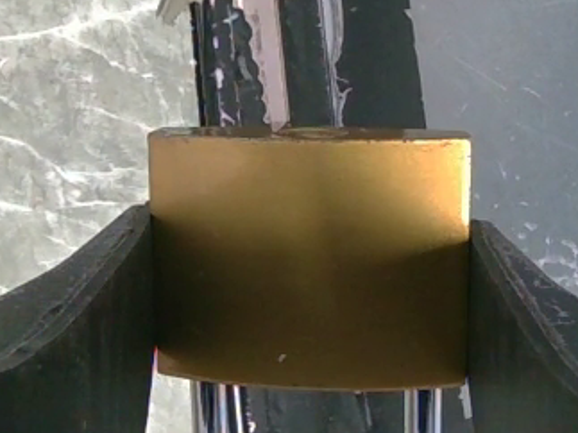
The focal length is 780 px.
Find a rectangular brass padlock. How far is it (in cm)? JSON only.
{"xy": [308, 217], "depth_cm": 13.1}
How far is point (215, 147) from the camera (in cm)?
13.2
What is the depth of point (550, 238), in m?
0.463
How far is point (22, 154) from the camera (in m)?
0.353
